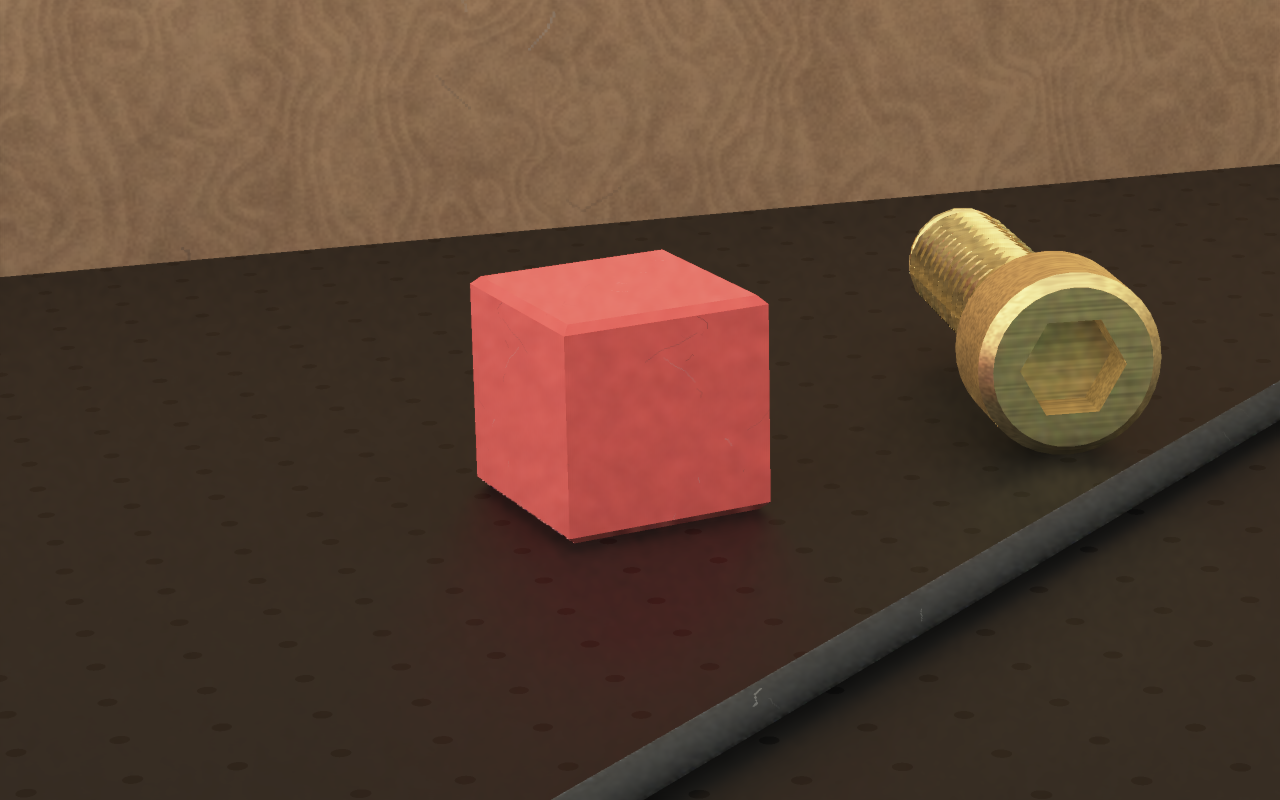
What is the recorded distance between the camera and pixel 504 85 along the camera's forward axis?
0.685m

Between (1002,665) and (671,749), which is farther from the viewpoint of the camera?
(1002,665)

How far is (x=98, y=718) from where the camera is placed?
17.58 inches

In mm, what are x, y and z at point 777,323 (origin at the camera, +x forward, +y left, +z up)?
(624, -26, 14)

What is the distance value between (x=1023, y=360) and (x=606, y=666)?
11.0 centimetres

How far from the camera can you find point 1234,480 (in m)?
0.531

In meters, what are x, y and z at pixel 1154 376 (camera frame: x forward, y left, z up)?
(0.542, -0.084, 0.004)

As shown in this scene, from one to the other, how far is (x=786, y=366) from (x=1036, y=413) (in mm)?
69

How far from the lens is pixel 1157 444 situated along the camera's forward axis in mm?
549

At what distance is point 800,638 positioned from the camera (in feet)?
1.539

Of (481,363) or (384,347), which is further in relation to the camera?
(384,347)

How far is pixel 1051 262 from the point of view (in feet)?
1.780

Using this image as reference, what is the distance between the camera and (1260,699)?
444 millimetres

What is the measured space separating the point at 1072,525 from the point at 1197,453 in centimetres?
4.2

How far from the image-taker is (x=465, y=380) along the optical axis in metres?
0.593

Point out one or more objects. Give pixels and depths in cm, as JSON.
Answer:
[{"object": "bolt", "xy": [1038, 333], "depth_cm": 53.6}]

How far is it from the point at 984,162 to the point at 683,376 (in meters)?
0.226
